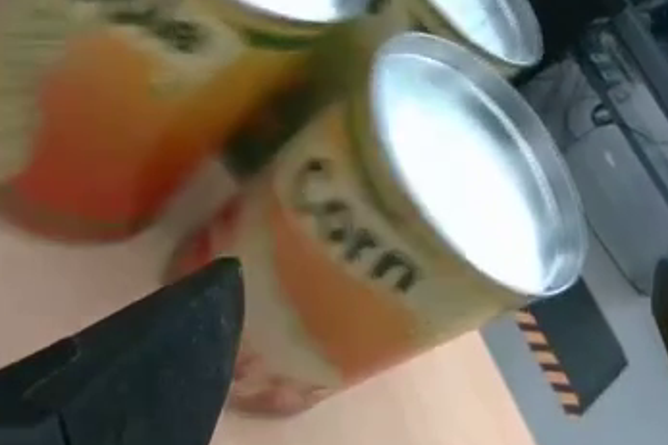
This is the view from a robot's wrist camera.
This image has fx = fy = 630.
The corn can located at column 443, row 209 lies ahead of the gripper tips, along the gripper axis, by 2.1 centimeters.
